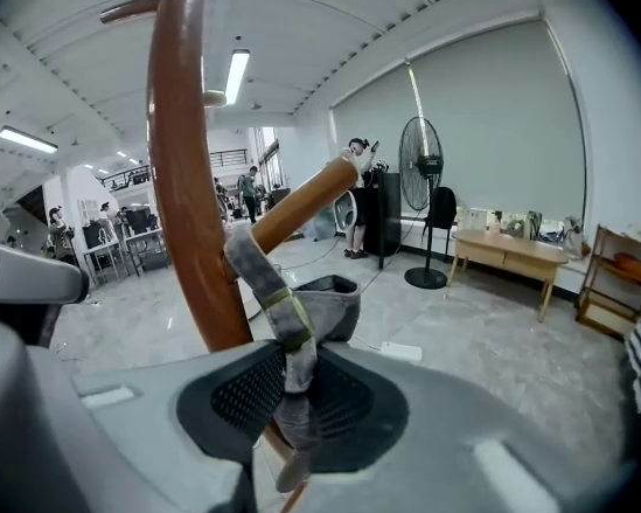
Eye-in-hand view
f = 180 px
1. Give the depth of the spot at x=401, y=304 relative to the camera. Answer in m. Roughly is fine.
1.3
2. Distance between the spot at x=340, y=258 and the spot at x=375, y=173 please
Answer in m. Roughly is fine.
1.2
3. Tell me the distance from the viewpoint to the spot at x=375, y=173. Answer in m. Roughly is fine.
2.0
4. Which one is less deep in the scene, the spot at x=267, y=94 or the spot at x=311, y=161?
spot at x=267, y=94
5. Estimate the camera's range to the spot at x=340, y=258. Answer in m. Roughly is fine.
2.4
